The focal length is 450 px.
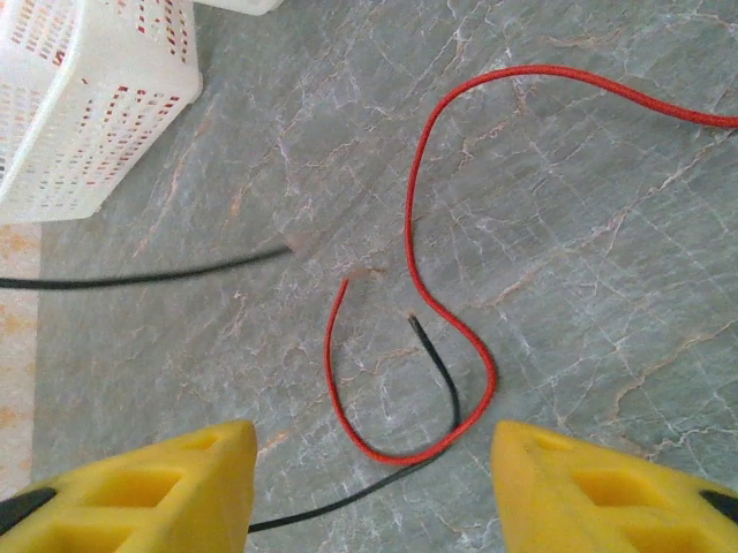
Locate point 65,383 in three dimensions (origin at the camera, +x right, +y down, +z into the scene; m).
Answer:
(-0.384, 0.137, 0.556)

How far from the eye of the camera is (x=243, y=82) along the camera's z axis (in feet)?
1.130

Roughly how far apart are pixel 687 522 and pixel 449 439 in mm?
141

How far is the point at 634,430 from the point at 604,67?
0.436 ft

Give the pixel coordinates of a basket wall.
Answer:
(92, 104)

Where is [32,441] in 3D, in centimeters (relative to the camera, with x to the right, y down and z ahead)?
(-47.4, 23.5, 62.1)

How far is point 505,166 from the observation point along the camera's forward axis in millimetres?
193

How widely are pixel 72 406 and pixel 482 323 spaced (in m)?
0.544

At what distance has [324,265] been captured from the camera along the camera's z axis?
0.262 meters

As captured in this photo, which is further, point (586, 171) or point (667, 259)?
point (586, 171)

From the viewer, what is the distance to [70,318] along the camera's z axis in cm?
56.9

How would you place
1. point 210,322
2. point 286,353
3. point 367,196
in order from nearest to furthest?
point 367,196, point 286,353, point 210,322

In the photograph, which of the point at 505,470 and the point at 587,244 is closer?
the point at 505,470

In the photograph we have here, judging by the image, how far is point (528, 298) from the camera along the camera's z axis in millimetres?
180

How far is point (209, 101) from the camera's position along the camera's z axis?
0.379m

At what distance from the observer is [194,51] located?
385mm

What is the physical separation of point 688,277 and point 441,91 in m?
0.136

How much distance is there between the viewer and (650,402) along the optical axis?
0.488 feet
